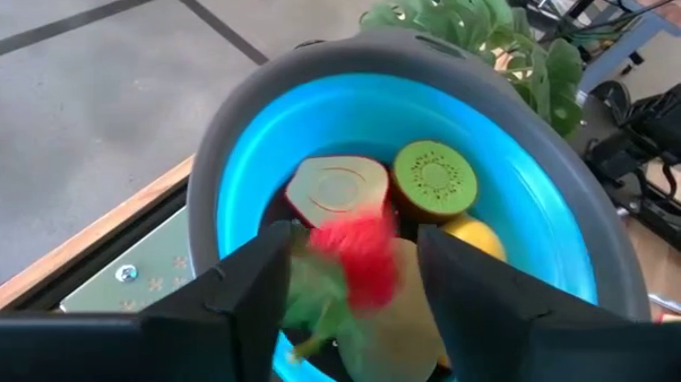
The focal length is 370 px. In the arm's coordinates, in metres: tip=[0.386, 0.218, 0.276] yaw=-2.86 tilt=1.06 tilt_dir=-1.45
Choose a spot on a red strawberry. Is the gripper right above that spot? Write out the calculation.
Red strawberry: at (354, 257)
Spot straight below the gripper: (316, 300)
Offset right in the image: about 0.013 m
Offset up in the image: about 0.016 m
Image right, in the arm's axes = (cos(yaw), sin(yaw)) = (cos(-2.86), sin(-2.86)) = (-0.961, -0.278)
Image up, in the arm's axes = (-sin(yaw), cos(yaw)) = (0.278, -0.961)
Move = offset right * image right + offset up * image up = 0.013 * (-0.961, -0.278) + 0.016 * (0.278, -0.961) = (-0.008, -0.019) m
Target = tip + move = (0.386, 0.218) + (-0.008, -0.019) = (0.378, 0.199) m
Length of the move = sqrt((-0.008)^2 + (-0.019)^2) = 0.021 m
Lined up (within 0.02 m)? 0.021 >= 0.02, so no
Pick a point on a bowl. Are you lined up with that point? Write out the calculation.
Bowl: at (523, 190)
Spot straight below the gripper: (316, 300)
Offset right in the image: about 0.120 m
Offset up in the image: about 0.074 m
Image right, in the arm's axes = (cos(yaw), sin(yaw)) = (cos(-2.86), sin(-2.86)) = (-0.961, -0.278)
Image up, in the arm's axes = (-sin(yaw), cos(yaw)) = (0.278, -0.961)
Move = offset right * image right + offset up * image up = 0.120 * (-0.961, -0.278) + 0.074 * (0.278, -0.961) = (-0.095, -0.104) m
Target = tip + move = (0.386, 0.218) + (-0.095, -0.104) = (0.291, 0.114) m
Length of the move = sqrt((-0.095)^2 + (-0.104)^2) = 0.141 m
Lined up (within 0.02 m)? 0.141 >= 0.02, so no
